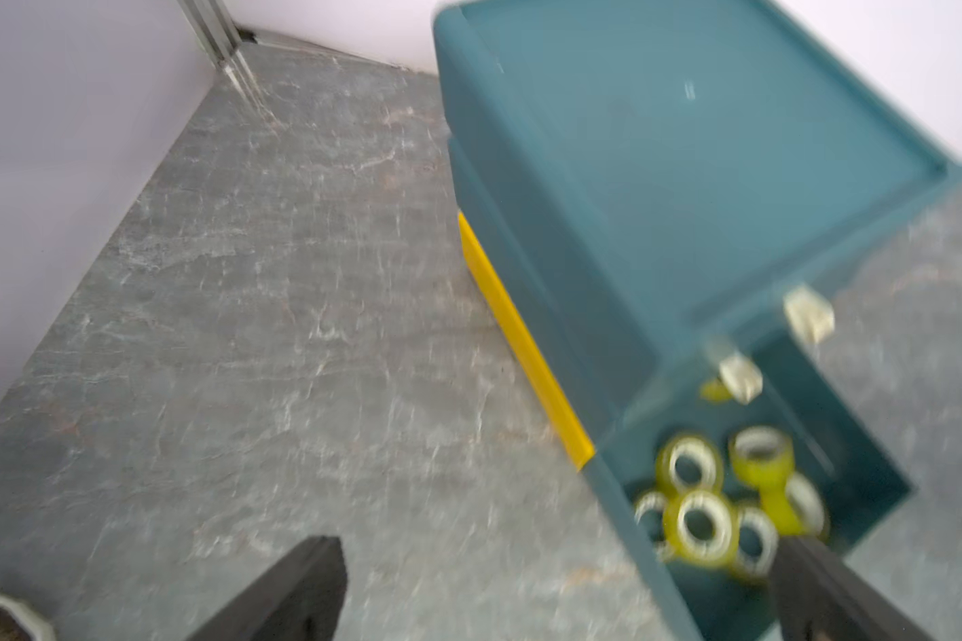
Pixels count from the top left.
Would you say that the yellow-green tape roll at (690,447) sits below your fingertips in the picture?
No.
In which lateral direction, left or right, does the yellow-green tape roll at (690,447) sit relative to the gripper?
For the yellow-green tape roll at (690,447), it's right.
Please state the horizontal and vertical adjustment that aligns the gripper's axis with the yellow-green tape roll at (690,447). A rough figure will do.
The gripper should go 4 in to the right and 7 in down.
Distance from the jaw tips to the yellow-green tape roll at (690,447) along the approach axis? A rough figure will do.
Looks like 8 in.
